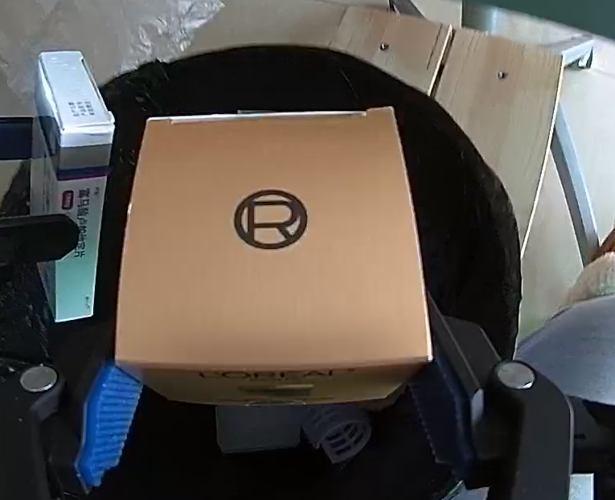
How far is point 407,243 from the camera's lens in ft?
0.328

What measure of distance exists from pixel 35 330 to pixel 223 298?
0.162m

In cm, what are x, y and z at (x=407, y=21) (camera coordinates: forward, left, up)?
(49.1, -11.2, 24.4)

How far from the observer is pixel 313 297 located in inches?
3.79

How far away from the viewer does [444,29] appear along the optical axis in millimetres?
478

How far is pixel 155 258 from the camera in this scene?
97 millimetres

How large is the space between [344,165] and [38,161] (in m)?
0.103

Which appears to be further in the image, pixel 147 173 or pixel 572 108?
pixel 572 108

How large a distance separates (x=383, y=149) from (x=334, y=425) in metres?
0.236

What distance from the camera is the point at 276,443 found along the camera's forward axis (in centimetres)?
31.2

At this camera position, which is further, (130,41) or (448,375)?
(130,41)

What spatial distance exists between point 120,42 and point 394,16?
311 millimetres

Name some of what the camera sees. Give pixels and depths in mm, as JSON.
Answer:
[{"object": "black-lined trash bin", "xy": [471, 185], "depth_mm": 176}, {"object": "tan cardboard box", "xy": [272, 250], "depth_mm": 100}]

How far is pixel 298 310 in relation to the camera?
0.312 ft

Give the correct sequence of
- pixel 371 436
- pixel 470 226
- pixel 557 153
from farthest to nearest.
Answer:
pixel 557 153, pixel 371 436, pixel 470 226

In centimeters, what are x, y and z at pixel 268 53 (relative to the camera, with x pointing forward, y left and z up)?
(22.4, 1.9, 9.4)

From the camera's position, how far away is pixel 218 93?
0.811ft

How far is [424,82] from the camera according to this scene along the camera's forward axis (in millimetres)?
468
